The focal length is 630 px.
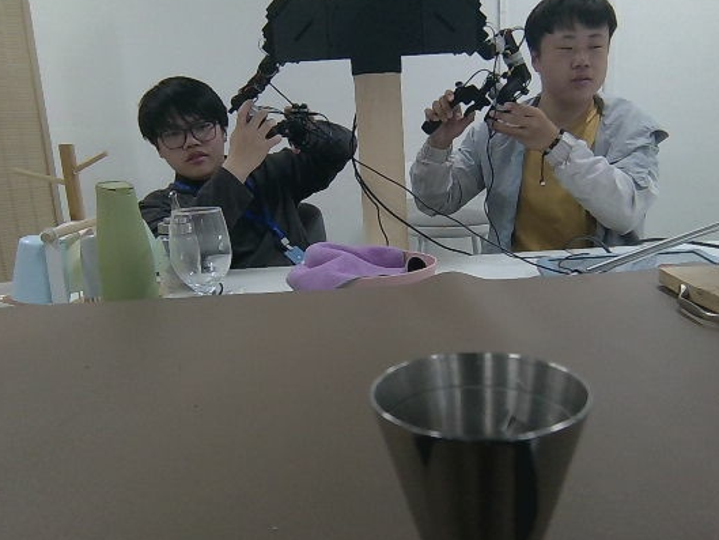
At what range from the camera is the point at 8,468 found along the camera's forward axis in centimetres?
35.9

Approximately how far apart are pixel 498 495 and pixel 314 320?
0.503 meters

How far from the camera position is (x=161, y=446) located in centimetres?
37.4

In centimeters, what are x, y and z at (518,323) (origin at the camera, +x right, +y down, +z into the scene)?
(14.3, 4.8, 56.5)

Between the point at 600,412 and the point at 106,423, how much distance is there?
311 millimetres

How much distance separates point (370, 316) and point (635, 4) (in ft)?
7.926

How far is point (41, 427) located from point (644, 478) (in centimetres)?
36.3

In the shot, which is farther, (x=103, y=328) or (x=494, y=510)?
(x=103, y=328)

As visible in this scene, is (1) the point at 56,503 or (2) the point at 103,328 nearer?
(1) the point at 56,503

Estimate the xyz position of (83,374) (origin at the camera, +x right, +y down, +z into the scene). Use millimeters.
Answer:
(-219, 83, 506)

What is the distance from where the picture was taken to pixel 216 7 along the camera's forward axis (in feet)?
8.153

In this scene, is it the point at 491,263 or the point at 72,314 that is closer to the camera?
the point at 72,314

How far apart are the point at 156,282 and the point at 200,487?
21.18 inches

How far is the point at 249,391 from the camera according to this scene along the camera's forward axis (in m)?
0.448

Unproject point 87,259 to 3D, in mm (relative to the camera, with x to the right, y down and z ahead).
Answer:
(-367, -14, 866)

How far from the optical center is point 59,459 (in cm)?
36.8

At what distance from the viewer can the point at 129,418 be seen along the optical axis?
417 mm

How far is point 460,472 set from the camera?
117mm

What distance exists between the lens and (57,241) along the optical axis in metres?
0.856

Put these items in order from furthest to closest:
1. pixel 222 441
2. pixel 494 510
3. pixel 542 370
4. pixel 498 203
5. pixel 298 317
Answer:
pixel 498 203 > pixel 298 317 > pixel 222 441 > pixel 542 370 > pixel 494 510

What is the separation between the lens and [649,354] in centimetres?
46.8

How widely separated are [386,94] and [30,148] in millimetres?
1344

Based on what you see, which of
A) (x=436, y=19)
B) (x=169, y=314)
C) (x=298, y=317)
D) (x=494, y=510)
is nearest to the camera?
(x=494, y=510)
